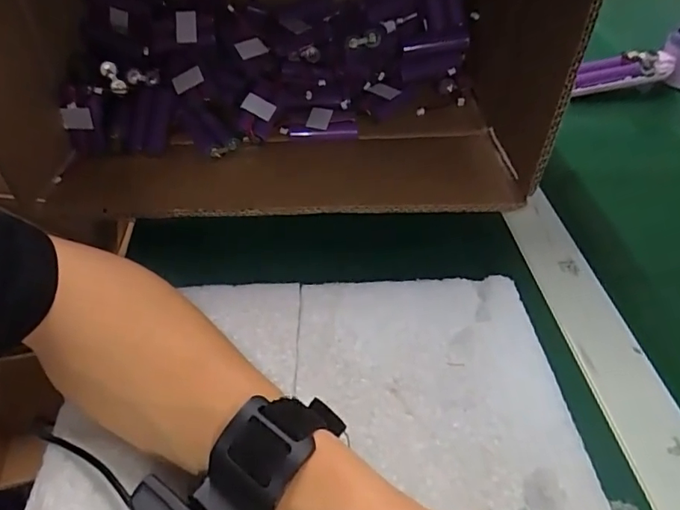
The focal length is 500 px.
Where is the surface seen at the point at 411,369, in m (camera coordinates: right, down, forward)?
(0.039, 0.065, 0.309)

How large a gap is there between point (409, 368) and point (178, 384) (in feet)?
0.446

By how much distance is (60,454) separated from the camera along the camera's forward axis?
0.264 m

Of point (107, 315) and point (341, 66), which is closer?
point (107, 315)

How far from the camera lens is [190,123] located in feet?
1.505

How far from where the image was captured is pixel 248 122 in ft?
1.484

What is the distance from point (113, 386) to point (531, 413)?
0.725 feet

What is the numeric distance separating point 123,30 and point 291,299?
0.343 metres

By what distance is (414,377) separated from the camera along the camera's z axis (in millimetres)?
306

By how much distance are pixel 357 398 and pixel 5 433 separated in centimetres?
96.0

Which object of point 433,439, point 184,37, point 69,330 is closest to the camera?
point 69,330

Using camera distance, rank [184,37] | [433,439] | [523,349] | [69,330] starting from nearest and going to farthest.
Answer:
[69,330] → [433,439] → [523,349] → [184,37]

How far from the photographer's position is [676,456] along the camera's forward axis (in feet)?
0.980

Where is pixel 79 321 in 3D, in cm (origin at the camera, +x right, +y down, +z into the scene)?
(-13.6, 3.5, 24.8)

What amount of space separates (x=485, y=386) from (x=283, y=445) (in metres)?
0.137

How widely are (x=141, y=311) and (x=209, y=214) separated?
154 mm

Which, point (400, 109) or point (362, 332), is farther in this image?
point (400, 109)

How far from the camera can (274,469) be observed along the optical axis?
210 mm

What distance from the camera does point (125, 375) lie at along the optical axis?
9.47 inches

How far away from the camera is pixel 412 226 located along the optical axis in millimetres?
401

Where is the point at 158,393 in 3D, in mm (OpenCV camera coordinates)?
(-88, 66, 237)

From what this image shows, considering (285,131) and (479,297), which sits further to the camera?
(285,131)

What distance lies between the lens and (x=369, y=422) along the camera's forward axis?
0.285m
